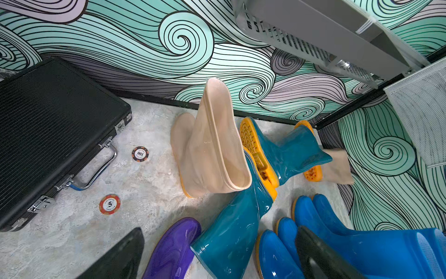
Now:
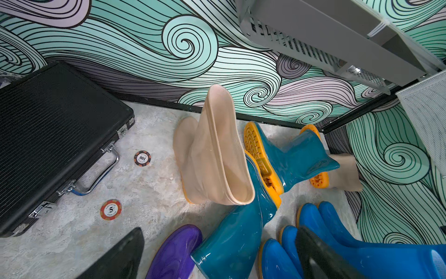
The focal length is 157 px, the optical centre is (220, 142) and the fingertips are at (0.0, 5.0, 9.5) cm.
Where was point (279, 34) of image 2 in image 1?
[273, 31]
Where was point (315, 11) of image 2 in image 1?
[308, 8]
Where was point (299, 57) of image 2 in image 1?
[294, 52]
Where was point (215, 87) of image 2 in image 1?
[213, 81]
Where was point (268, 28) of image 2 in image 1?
[263, 25]
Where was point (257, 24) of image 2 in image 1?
[252, 21]
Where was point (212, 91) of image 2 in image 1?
[209, 85]
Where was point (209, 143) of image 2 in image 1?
[207, 136]
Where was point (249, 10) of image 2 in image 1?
[244, 5]
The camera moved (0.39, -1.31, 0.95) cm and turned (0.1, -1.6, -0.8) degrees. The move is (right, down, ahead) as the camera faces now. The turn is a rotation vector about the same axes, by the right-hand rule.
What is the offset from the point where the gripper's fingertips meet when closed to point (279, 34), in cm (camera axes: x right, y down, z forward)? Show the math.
Same point in image 1: (273, 31)
Lens distortion: small
Without the rotation = (273, 31) rotated by (-0.1, 1.6, 0.8) degrees = (279, 31)
Parallax in y = 31 − 34 = -3 px, too small to triangulate
Depth by eye ≈ 23.3 cm
Right of the camera ≈ 8.9 cm
Down from the camera ≈ -15.0 cm
Offset = (right, down, depth) − fingertips = (8.9, -15.0, 23.3) − (0.0, 5.0, 9.5) = (8.9, -20.0, 13.8) cm
Would the fingertips close on that exact spot? no
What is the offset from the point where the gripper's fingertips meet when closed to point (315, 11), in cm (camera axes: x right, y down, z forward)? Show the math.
Same point in image 1: (308, 8)
Lens distortion: small
Without the rotation = (308, 8) rotated by (-0.1, 1.6, 0.8) degrees = (316, 8)
Parallax in y = 8 − 11 = -3 px, too small to triangulate
Depth by eye ≈ 19.0 cm
Right of the camera ≈ 11.6 cm
Down from the camera ≈ -14.9 cm
Offset = (right, down, depth) − fingertips = (11.6, -14.9, 19.0) − (0.0, 5.0, 9.5) = (11.6, -19.9, 9.5) cm
Would the fingertips close on that exact spot? no
